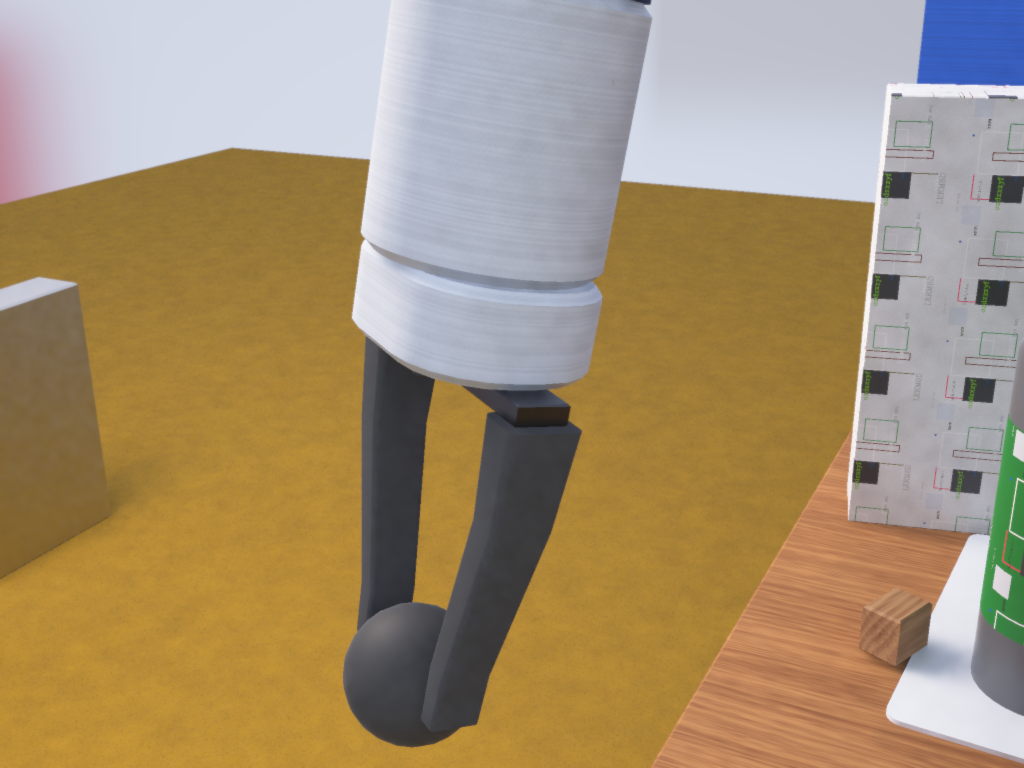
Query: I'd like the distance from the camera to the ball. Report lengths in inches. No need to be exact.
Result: It's 13 inches away.
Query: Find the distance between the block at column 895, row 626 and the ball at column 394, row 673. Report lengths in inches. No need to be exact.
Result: It's about 15 inches.
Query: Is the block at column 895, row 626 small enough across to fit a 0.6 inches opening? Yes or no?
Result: no
